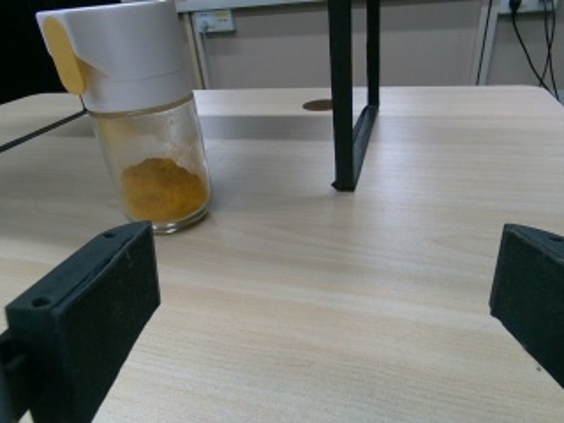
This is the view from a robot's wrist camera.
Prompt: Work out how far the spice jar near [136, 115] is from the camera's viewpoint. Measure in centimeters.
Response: Maybe 25.7 centimeters.

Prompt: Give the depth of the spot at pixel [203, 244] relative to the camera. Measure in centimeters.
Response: Roughly 27.8 centimeters from the viewpoint.

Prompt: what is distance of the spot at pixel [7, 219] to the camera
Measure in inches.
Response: Roughly 13.2 inches.

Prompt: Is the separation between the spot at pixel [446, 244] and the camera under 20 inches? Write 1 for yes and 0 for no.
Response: 1

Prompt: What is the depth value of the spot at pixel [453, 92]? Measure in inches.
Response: Close to 21.9 inches.

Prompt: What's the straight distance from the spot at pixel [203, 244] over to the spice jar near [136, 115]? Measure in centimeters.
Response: approx 9.9 centimeters

